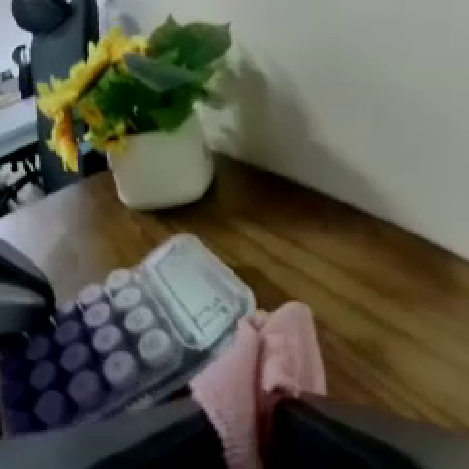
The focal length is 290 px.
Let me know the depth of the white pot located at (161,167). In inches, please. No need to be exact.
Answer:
11 inches.
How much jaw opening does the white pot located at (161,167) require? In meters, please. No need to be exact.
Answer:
0.10 meters.
